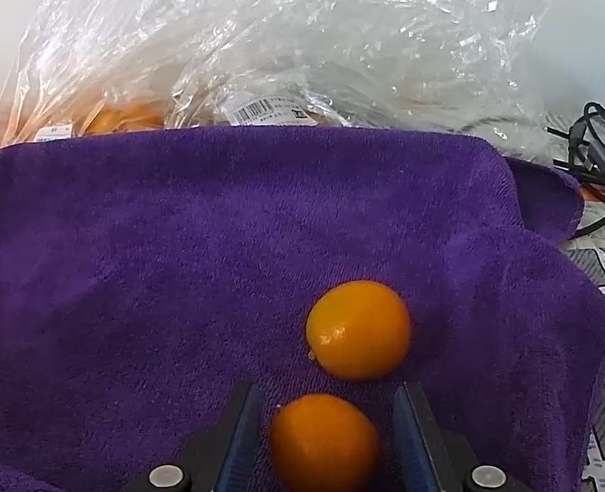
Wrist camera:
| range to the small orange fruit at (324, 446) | 9.2 centimetres |
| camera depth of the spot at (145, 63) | 31.7 centimetres |
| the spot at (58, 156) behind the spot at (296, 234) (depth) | 5.2 centimetres |
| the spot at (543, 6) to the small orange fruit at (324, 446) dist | 32.1 centimetres |
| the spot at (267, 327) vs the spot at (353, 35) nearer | The spot at (267, 327) |
